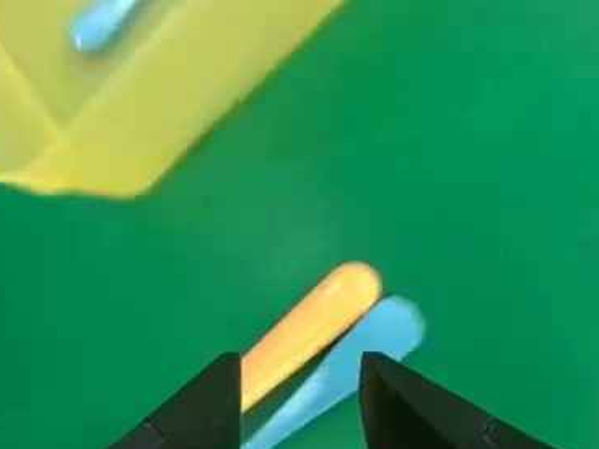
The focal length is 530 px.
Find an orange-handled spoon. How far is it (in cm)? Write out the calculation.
Location: (342, 298)
Edge pixels: (285, 315), (317, 351)
Apparent span = sqrt((317 - 285)**2 + (351 - 315)**2) = 48 px
Actual span ~ 1.8 cm
Depth = focal length * actual span / apparent span = 530 * 1.8 / 48 = 19.9 cm
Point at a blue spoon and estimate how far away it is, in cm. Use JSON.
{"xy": [386, 332], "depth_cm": 18.4}
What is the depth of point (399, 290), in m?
0.19
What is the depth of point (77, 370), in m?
0.23
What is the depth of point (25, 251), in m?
0.24
